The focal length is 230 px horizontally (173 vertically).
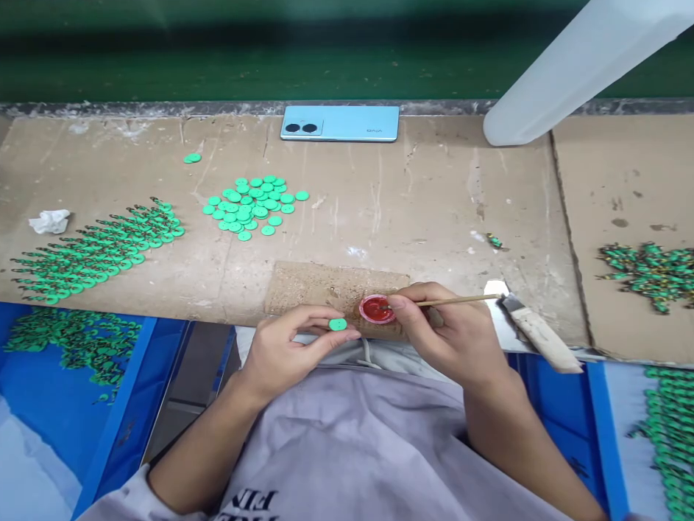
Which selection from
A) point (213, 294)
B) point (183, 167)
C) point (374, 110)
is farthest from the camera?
point (374, 110)

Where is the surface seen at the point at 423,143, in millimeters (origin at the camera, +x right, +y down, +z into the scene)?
(99, -210, 348)

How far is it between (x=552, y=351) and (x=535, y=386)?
31.3cm

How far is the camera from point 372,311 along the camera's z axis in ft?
0.91

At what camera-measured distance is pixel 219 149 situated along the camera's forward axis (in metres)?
0.31

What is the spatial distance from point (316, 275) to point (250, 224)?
0.12 metres

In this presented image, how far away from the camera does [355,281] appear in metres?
0.29

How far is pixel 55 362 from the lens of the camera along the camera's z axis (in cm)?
38.1

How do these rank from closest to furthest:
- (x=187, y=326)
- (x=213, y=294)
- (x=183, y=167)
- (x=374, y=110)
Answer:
1. (x=213, y=294)
2. (x=183, y=167)
3. (x=374, y=110)
4. (x=187, y=326)

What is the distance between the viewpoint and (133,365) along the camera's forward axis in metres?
0.32

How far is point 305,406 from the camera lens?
0.987 feet

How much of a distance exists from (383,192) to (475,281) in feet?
0.59

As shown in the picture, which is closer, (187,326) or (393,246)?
(393,246)

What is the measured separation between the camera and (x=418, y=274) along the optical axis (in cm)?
30.3

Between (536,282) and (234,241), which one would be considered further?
(536,282)

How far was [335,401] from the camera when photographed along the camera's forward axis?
0.31 m

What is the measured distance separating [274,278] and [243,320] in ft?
0.25

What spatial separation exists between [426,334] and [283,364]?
126 millimetres

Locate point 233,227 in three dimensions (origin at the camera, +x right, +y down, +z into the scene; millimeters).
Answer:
(-150, -58, 284)

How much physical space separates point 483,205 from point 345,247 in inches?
7.21

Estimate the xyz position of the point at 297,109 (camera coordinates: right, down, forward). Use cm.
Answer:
(-7.4, -29.0, 33.1)

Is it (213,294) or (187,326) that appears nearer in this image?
(213,294)

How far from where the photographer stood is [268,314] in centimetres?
26.4
